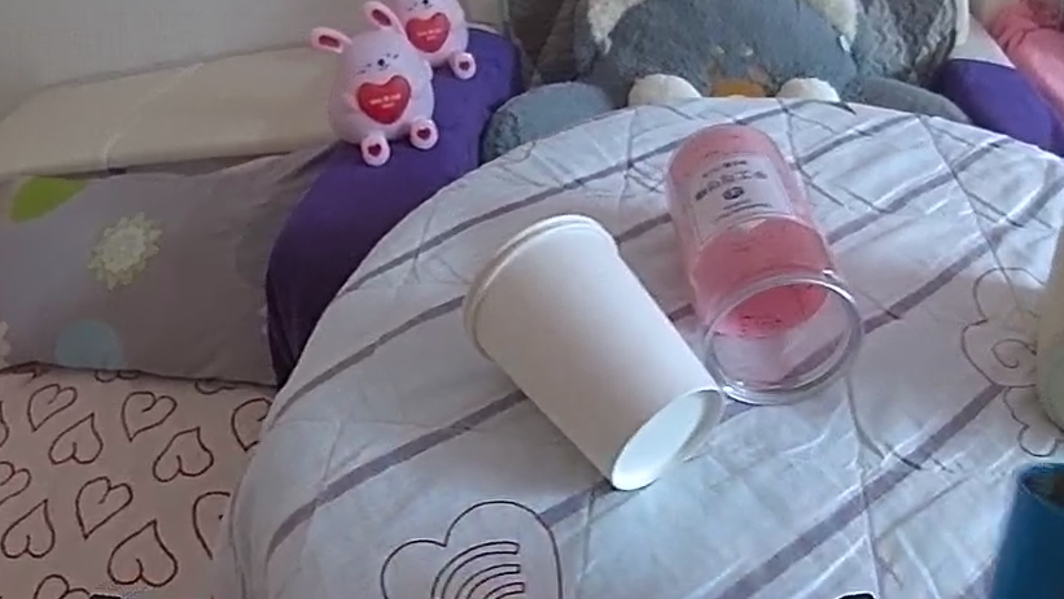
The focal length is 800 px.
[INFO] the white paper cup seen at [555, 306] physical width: 0.059 m.
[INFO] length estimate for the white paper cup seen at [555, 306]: 0.106 m.
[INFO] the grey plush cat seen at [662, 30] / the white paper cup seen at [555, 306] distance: 0.779 m.
